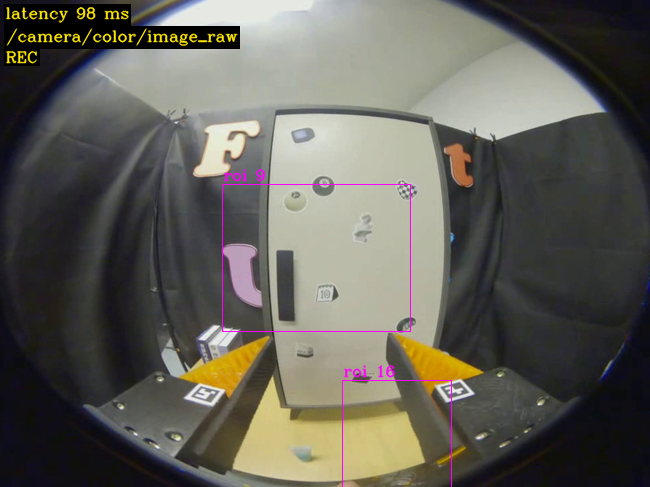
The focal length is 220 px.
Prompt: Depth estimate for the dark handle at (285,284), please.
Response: About 396 mm.

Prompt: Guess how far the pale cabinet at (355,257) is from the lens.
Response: Estimated at 407 mm.

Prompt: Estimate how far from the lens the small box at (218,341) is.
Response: Approximately 655 mm.

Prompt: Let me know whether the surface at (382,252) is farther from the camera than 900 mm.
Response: No.

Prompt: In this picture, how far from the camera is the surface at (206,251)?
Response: Roughly 927 mm.

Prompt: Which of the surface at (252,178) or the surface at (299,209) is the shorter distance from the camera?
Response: It looks like the surface at (299,209) is nearer.

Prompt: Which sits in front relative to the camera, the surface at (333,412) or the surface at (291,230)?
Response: I'd say the surface at (291,230).

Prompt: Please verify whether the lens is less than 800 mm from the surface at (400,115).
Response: Yes.

